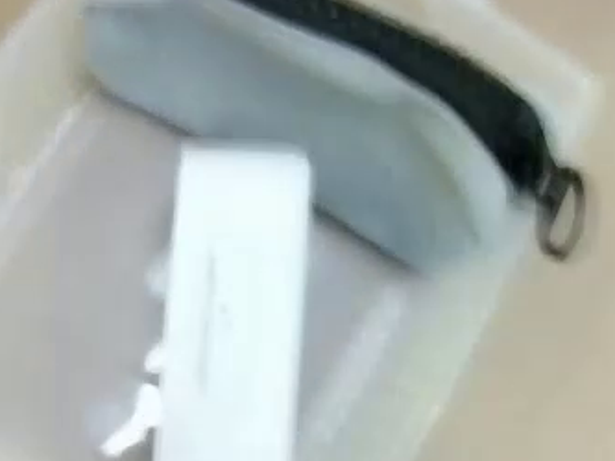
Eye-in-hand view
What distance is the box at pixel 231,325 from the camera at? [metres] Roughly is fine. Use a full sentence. The camera depth at the box at pixel 231,325 is 0.24 m.
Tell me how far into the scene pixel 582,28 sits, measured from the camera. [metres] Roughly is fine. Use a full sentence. Seen from the camera, pixel 582,28 lies at a depth of 0.39 m.
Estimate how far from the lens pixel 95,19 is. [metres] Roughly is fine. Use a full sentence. The camera depth at pixel 95,19 is 0.26 m.
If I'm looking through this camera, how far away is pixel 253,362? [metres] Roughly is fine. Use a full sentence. Seen from the camera, pixel 253,362 lies at a depth of 0.24 m.
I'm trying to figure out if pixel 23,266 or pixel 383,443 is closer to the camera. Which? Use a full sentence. Of pixel 23,266 and pixel 383,443, the lower depth value goes to pixel 383,443.
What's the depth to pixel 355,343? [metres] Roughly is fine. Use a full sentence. Looking through the camera, pixel 355,343 is about 0.32 m away.
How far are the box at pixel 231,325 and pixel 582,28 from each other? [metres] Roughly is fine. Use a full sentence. The real-world distance between the box at pixel 231,325 and pixel 582,28 is approximately 0.30 m.
